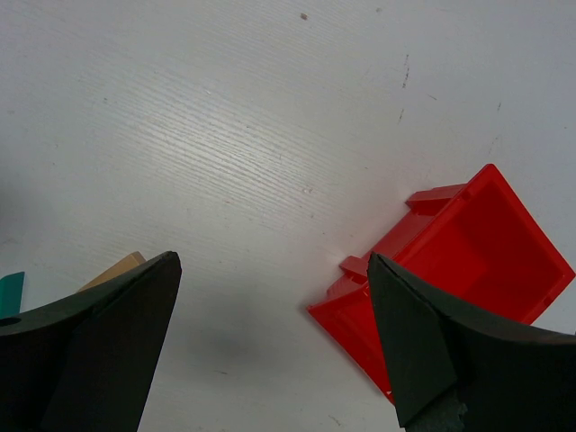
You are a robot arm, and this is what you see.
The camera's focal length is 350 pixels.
The gap from the gripper tips to the red bin @ (469, 238) is around twenty-six centimetres.
For alignment with the teal block @ (13, 283), the direction of travel is left.
The along-axis distance from the fingertips to the teal block @ (13, 283) works out to five centimetres.
